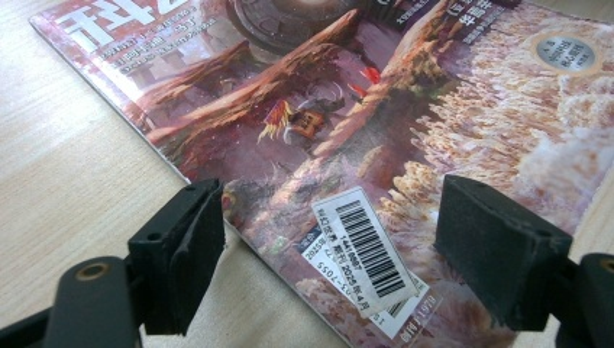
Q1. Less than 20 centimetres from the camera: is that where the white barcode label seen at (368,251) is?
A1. Yes

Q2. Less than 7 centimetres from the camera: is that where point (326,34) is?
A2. No

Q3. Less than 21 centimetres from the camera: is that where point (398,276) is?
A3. Yes

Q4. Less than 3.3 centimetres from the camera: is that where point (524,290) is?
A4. No

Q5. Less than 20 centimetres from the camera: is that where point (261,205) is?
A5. Yes

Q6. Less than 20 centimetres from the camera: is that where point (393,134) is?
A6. Yes

